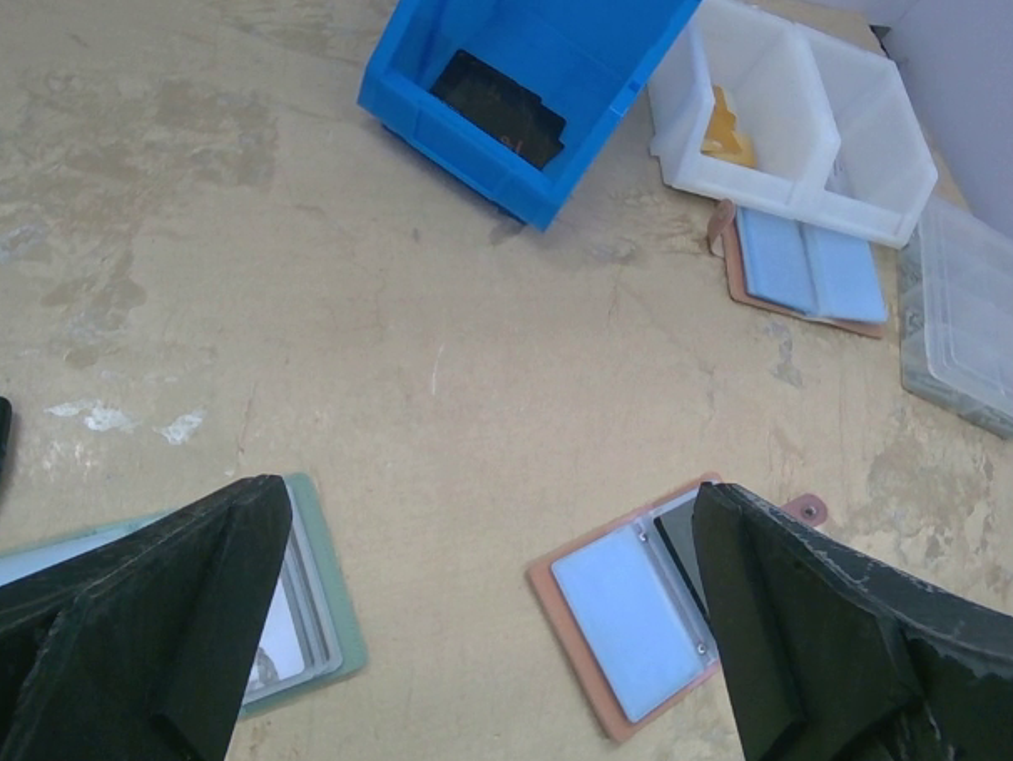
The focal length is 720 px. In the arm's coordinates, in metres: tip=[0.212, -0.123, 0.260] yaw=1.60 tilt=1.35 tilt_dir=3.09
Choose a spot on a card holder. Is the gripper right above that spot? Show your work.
Card holder: at (637, 612)
Spot straight below the gripper: (336, 648)
Gap right in the image ≈ 0.170 m
Gap up in the image ≈ 0.030 m
Image right, in the arm's axes = (cos(yaw), sin(yaw)) = (cos(1.60), sin(1.60)) = (-0.029, 1.000)
Image up, in the arm's axes = (-sin(yaw), cos(yaw)) = (-1.000, -0.029)
Move = gap right × image right + gap up × image up = 0.170 × (-0.029, 1.000) + 0.030 × (-1.000, -0.029) = (-0.035, 0.169) m
Target = tip + move = (0.212, -0.123) + (-0.035, 0.169) = (0.177, 0.046) m
Distance to move = √((-0.035)² + 0.169²) = 0.173 m
Lined up (within 0.02 m)? 0.173 ≥ 0.02, so no
